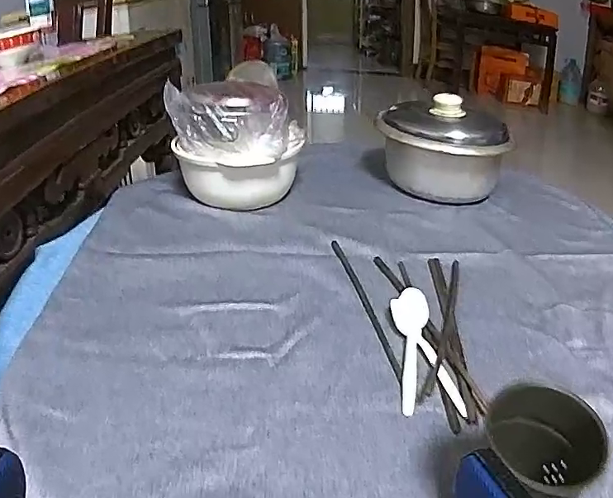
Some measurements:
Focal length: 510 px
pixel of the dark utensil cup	(x=551, y=450)
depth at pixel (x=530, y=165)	272.3 cm.
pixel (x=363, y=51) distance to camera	498.6 cm.
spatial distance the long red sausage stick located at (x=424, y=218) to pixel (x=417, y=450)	No long red sausage stick visible.
